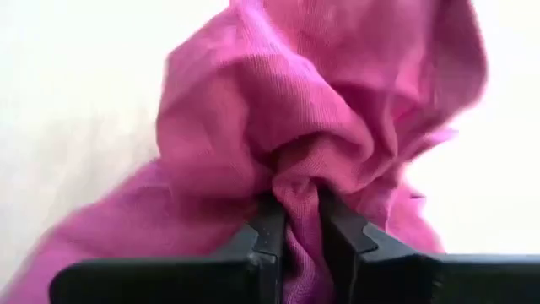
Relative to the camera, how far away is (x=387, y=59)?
0.269ft

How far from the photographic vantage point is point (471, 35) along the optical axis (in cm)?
7.8

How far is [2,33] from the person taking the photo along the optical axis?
0.436 ft

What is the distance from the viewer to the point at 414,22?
7.8 cm

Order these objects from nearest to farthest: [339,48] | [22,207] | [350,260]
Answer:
[350,260]
[339,48]
[22,207]

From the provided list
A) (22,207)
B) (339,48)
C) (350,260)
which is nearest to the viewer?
(350,260)

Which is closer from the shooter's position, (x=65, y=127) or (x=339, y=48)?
(x=339, y=48)

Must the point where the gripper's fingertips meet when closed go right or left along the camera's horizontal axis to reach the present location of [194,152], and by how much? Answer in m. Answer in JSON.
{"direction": "left", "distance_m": 0.033}

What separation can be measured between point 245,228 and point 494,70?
0.151m

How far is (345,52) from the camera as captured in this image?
0.083 m

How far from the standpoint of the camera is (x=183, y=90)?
0.249ft

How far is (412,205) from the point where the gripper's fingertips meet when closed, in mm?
49

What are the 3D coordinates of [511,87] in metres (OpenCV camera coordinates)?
(0.122, -0.033, 0.138)

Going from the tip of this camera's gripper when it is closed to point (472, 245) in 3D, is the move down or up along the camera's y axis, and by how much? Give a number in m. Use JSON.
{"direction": "down", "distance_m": 0.027}

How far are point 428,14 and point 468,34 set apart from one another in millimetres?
13

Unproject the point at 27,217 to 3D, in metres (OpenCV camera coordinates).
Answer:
(-0.115, 0.030, 0.127)

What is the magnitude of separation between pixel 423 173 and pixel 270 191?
0.087m

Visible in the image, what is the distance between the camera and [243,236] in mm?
66

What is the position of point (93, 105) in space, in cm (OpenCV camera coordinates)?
(-8.7, -2.3, 13.2)

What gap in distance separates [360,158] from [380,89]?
22 mm

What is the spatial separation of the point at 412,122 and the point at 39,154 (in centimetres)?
16.3

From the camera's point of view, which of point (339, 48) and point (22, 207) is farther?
point (22, 207)

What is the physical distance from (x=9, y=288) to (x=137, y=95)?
10.1cm

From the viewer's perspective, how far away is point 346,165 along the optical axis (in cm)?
8.5

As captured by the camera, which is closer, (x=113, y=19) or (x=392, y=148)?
(x=392, y=148)

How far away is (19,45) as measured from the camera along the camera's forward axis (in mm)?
133

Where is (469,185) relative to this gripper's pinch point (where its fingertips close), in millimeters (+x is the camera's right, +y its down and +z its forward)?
(87, -2, 25)
